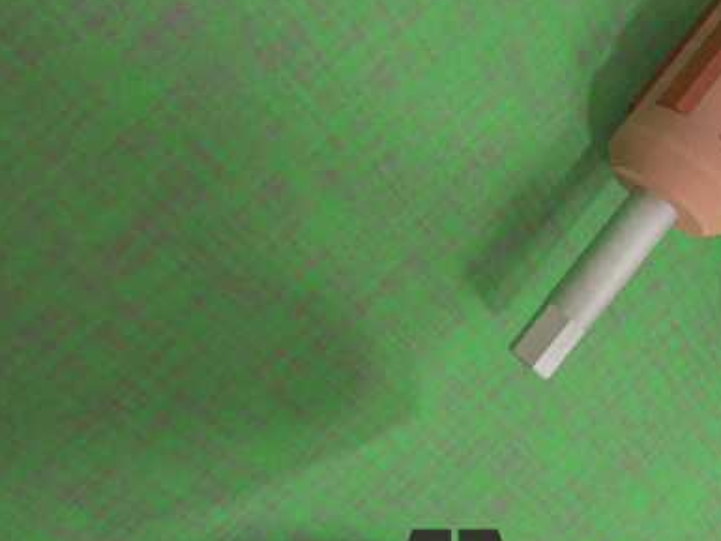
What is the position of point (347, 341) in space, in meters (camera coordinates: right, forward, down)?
(-0.002, 0.127, 0.011)

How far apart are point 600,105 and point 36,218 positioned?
0.085 m

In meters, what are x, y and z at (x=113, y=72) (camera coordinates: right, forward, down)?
(-0.029, 0.100, -0.023)

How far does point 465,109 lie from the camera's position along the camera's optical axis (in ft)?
0.394

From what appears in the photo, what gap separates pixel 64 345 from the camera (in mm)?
110

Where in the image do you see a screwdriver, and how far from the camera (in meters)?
(714,131), 0.113 meters

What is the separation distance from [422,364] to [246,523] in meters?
0.038

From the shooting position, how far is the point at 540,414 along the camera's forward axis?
151 mm

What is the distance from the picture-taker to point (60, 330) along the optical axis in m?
0.109

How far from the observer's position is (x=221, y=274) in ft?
0.377

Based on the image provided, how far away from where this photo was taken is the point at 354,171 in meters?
0.117

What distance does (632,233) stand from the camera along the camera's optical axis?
0.398 ft

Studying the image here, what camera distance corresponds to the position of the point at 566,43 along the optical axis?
4.83 inches
